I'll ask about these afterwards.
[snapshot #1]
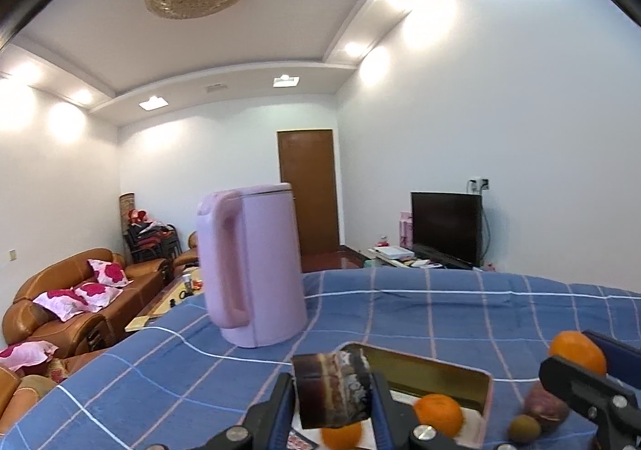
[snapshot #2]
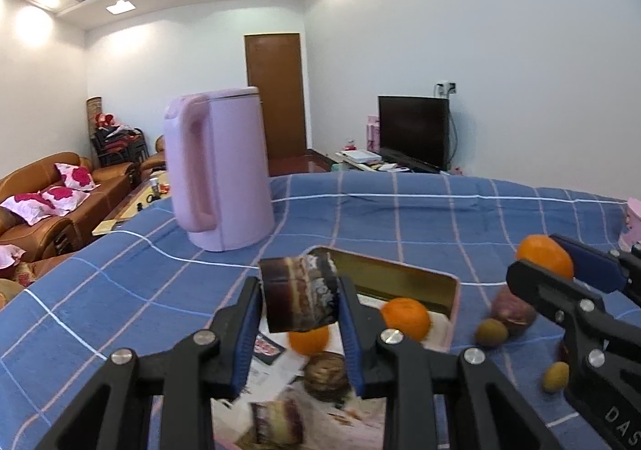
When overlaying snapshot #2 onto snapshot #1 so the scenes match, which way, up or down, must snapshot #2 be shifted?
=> Down
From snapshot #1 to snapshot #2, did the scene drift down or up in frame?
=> Up
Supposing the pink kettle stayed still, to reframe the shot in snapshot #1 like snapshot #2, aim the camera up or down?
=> Down
